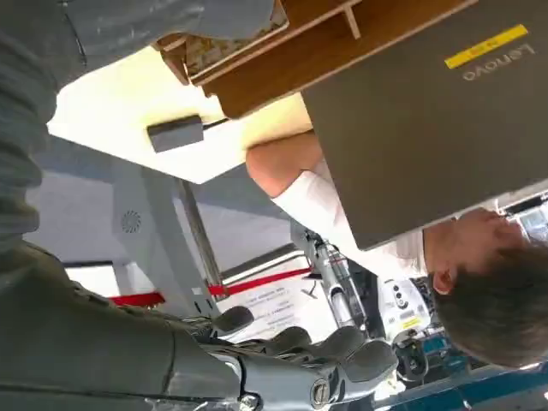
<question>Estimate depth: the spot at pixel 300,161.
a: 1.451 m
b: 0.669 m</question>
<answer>b</answer>
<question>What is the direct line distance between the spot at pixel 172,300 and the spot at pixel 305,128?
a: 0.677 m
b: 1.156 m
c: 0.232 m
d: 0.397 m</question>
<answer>b</answer>
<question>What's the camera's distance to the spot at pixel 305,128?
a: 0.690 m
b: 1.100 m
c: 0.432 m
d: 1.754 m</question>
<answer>a</answer>
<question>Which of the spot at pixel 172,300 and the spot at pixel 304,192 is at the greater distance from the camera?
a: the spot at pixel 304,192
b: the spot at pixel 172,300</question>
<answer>b</answer>
